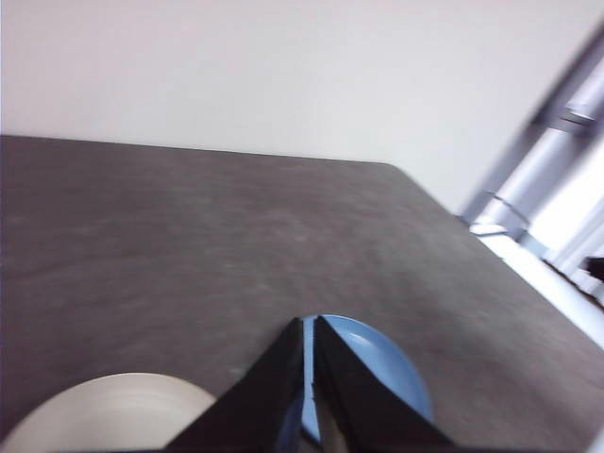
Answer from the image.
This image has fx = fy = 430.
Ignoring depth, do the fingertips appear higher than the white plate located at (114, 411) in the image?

yes

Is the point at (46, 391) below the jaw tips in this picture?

yes

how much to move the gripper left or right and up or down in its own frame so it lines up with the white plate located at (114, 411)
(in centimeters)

18 left / 23 down

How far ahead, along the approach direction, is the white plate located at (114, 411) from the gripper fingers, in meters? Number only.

0.21

